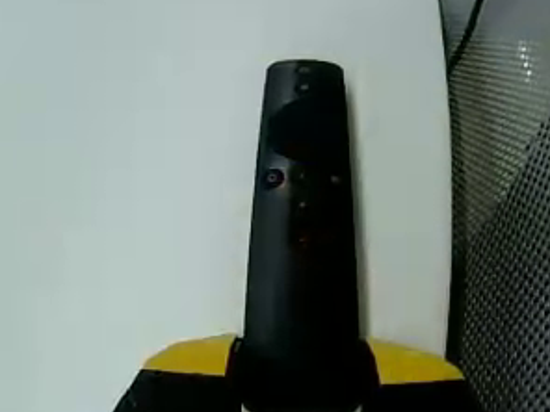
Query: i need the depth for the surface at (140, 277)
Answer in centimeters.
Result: The surface at (140, 277) sits about 14.7 cm away.
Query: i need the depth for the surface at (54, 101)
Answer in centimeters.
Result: The surface at (54, 101) sits about 19.7 cm away.
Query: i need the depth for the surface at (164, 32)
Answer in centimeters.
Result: The surface at (164, 32) sits about 21.7 cm away.
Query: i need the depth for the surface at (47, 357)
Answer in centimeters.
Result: The surface at (47, 357) sits about 13.2 cm away.
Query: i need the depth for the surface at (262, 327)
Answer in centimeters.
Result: The surface at (262, 327) sits about 11.8 cm away.
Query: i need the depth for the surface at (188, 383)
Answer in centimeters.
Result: The surface at (188, 383) sits about 8.4 cm away.
